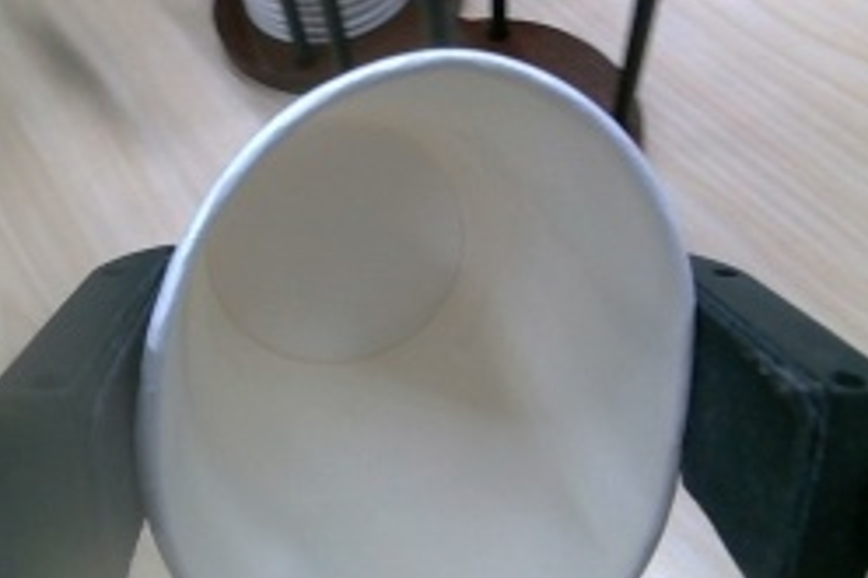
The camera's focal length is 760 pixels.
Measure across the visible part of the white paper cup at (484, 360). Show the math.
Real size ≈ 6.1 cm
Opposite edges: (145, 360), (687, 360)
Apparent size = 687 - 145 = 542 px
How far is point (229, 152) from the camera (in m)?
0.296
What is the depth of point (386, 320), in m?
0.162
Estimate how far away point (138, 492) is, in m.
0.077
